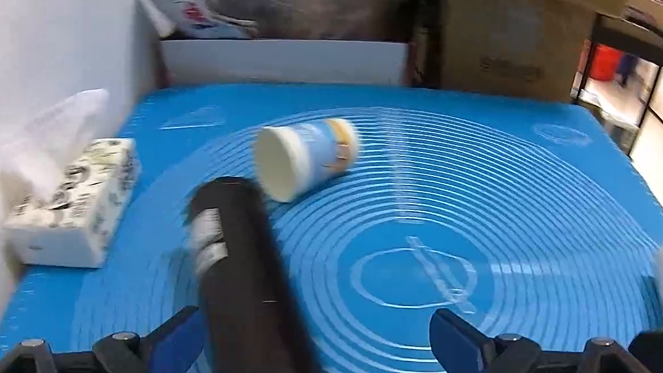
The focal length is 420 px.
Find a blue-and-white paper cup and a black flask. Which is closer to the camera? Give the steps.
Blue-and-white paper cup: at (303, 162), depth ≈ 36.1 cm
Black flask: at (250, 290), depth ≈ 24.2 cm
Depths: 24.2 < 36.1
Answer: black flask
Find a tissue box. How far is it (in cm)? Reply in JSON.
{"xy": [73, 199], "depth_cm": 31.4}
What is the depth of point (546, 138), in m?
0.49
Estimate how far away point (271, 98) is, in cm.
55.8
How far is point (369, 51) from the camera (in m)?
0.55
